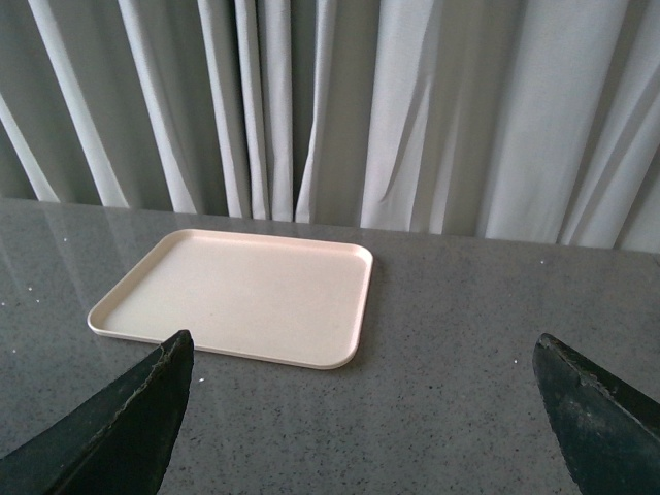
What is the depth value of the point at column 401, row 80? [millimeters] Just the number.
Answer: 492
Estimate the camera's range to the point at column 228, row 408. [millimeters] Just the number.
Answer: 364
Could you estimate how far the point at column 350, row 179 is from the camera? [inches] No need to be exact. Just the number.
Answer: 25
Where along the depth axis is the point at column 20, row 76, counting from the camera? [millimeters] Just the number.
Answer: 617
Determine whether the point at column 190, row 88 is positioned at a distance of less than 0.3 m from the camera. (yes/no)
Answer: no
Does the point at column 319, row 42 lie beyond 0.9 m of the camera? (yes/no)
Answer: no
